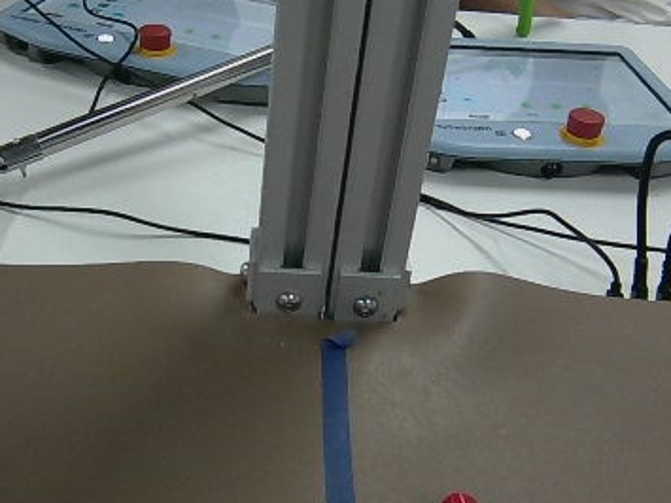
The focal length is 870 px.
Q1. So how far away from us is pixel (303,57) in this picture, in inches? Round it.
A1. I'd say 12 inches.

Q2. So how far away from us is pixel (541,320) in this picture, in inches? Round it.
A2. I'd say 15 inches.

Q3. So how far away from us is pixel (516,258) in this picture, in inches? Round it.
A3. I'd say 25 inches.

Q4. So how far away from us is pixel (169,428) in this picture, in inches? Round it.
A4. I'd say 12 inches.

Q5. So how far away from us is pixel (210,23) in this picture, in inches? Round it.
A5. I'd say 33 inches.

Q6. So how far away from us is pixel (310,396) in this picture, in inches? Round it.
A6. I'd say 13 inches.

